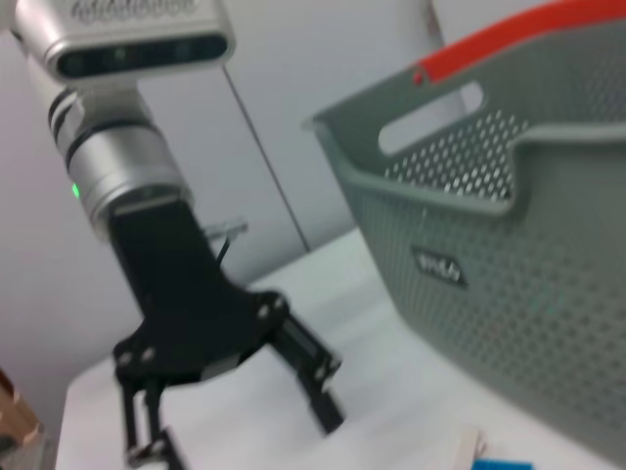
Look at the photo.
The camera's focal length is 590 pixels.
For this image, determine the depth of the spot at pixel (x=208, y=136). Use mm. A rough figure will do. Reply in plain English.
The camera depth at the spot at pixel (x=208, y=136) is 713 mm.
Which is further off, the spot at pixel (x=243, y=158) or the spot at pixel (x=457, y=436)? Reply in plain English.
Of the pair the spot at pixel (x=243, y=158) and the spot at pixel (x=457, y=436), the one farther out is the spot at pixel (x=243, y=158).
What's the z-distance of the spot at pixel (x=239, y=137) from the camera, in mm? A rough figure will do. Reply in plain English.
Seen from the camera, the spot at pixel (x=239, y=137) lies at a depth of 725 mm.
Find which of the spot at pixel (x=182, y=380) and the spot at pixel (x=367, y=83) lies farther from the camera. Reply in plain English.
When the spot at pixel (x=182, y=380) and the spot at pixel (x=367, y=83) are compared by camera distance, the farther is the spot at pixel (x=367, y=83).
Tell me the distance from the viewpoint to the spot at pixel (x=412, y=190). Use mm. A rough figure will do. Reply in plain English.
In camera coordinates, the spot at pixel (x=412, y=190) has a depth of 328 mm.
Distance from the spot at pixel (x=208, y=136) to the spot at pixel (x=367, y=83), in mm? A rough figure will do. Reply in plain English.
The Euclidean distance from the spot at pixel (x=367, y=83) to the spot at pixel (x=208, y=136) measures 214 mm.
What's the 3D distance the spot at pixel (x=412, y=190) to the spot at pixel (x=243, y=158), in mm? A rough figure will do. Reply in plain English.
The spot at pixel (x=243, y=158) lies at a distance from the spot at pixel (x=412, y=190) of about 435 mm.
What is the distance between the spot at pixel (x=239, y=137) and the spot at pixel (x=457, y=436), measured point to point, in mm? A rough figure will do. Reply in plain English.
Measured in 3D, the distance from the spot at pixel (x=239, y=137) to the spot at pixel (x=457, y=436) is 473 mm.
